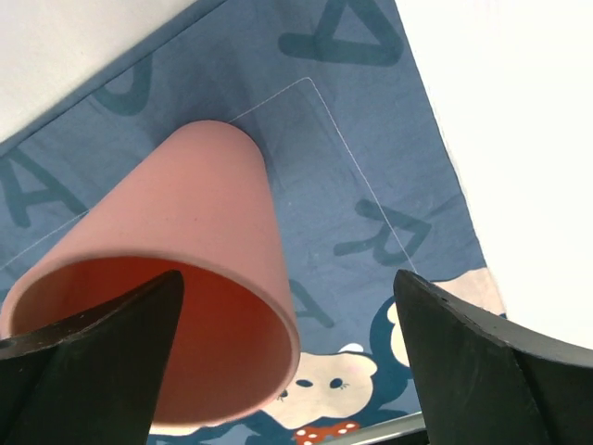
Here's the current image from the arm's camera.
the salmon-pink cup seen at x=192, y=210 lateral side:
Left.
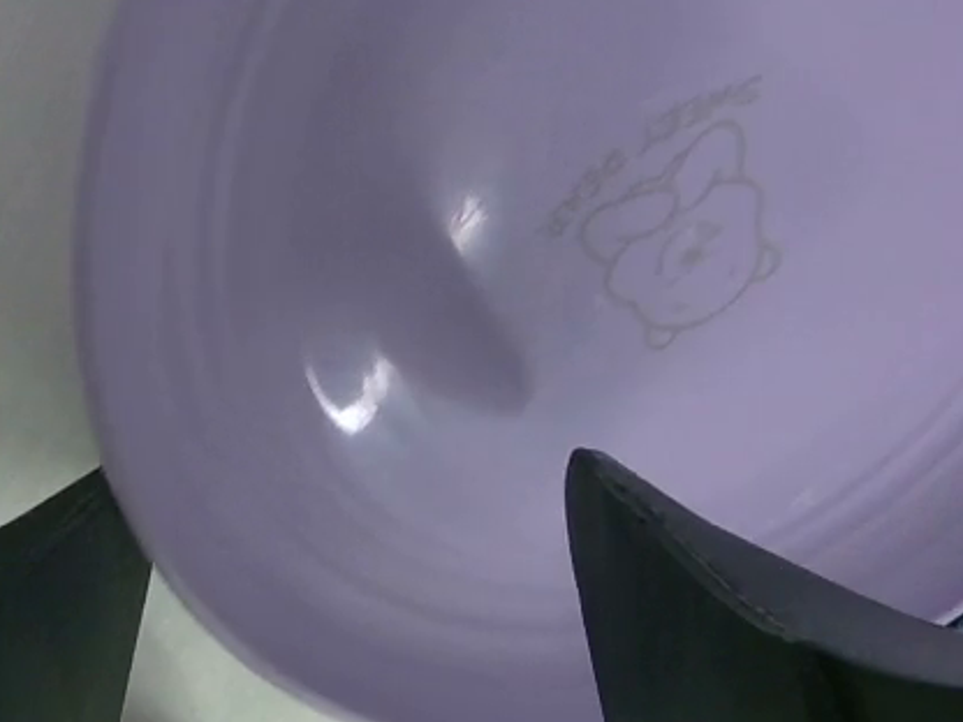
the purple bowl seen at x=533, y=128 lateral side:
Right.
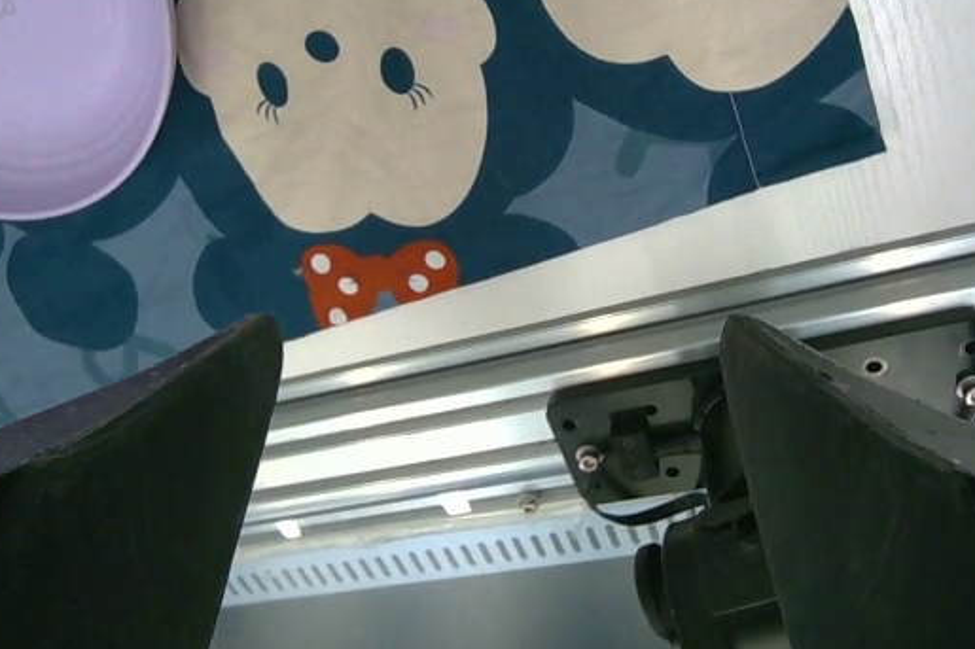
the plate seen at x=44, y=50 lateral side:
Left.
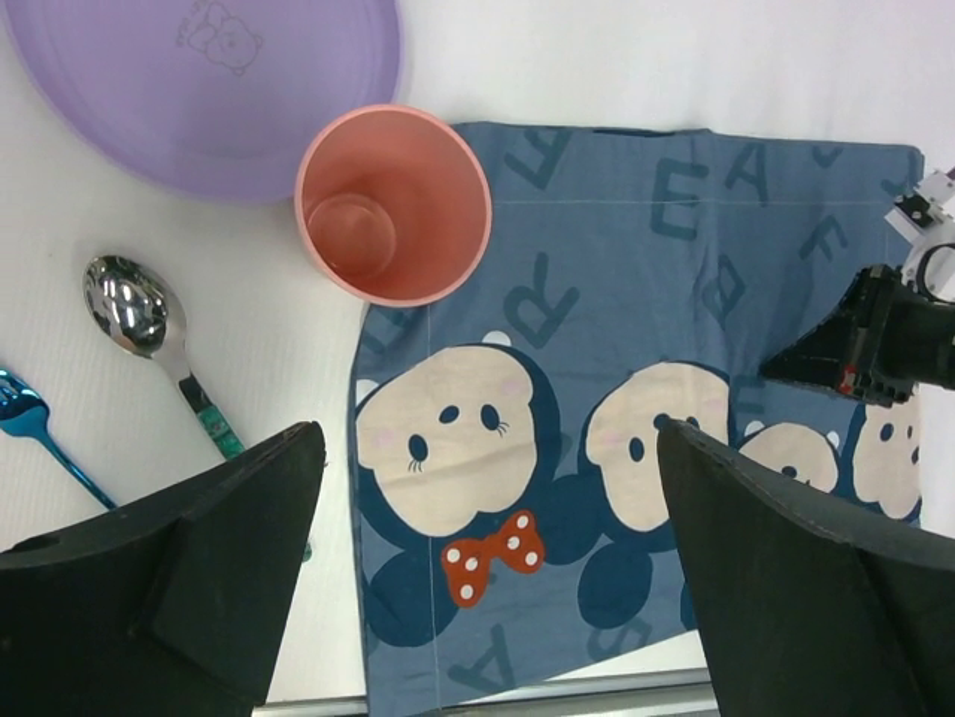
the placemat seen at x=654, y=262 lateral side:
Right.
